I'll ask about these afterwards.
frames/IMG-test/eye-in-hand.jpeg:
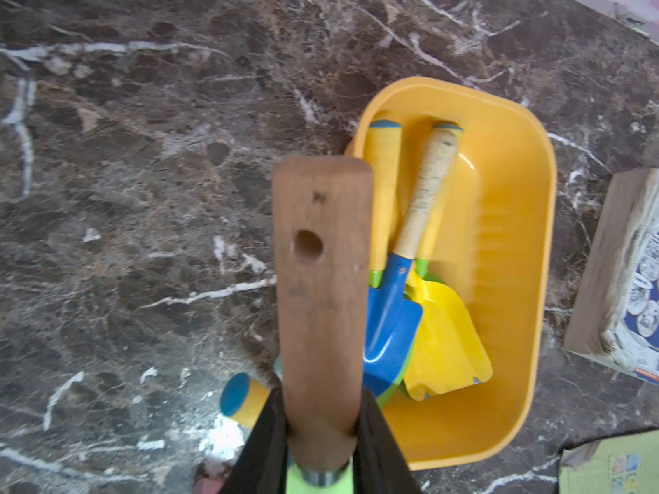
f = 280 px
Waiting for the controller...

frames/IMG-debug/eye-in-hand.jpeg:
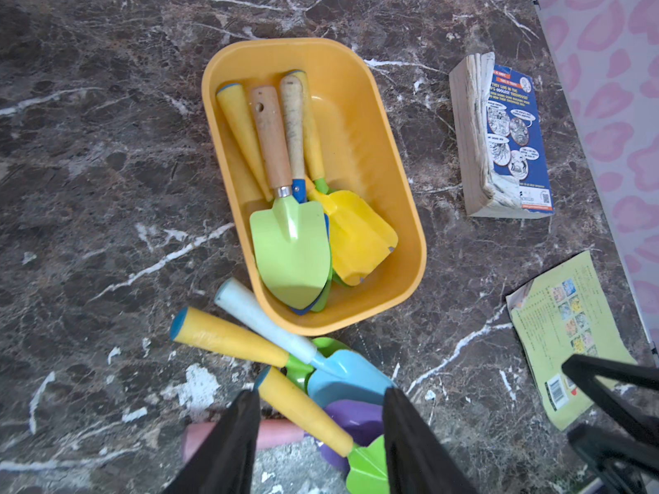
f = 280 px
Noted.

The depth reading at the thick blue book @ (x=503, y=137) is 37.6 cm.
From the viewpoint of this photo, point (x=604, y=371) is 17.3 cm away.
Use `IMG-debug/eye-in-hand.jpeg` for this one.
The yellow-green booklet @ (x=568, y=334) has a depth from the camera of 39.6 cm.
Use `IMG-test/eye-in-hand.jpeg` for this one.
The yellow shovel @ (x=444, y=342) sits 23.8 cm from the camera.
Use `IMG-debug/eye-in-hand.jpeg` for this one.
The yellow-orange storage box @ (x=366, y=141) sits 30.4 cm from the camera.
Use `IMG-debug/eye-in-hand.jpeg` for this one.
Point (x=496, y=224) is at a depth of 39.0 cm.
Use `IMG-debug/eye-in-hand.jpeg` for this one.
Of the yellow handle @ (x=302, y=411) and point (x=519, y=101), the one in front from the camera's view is the yellow handle @ (x=302, y=411).
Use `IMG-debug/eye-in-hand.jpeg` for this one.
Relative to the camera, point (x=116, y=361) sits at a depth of 23.1 cm.
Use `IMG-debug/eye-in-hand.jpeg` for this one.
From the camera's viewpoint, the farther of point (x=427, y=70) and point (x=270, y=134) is point (x=427, y=70).
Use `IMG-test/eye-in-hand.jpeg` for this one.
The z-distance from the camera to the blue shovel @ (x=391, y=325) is 22.6 cm.
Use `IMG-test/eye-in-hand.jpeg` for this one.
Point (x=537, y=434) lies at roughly 31.6 cm from the camera.
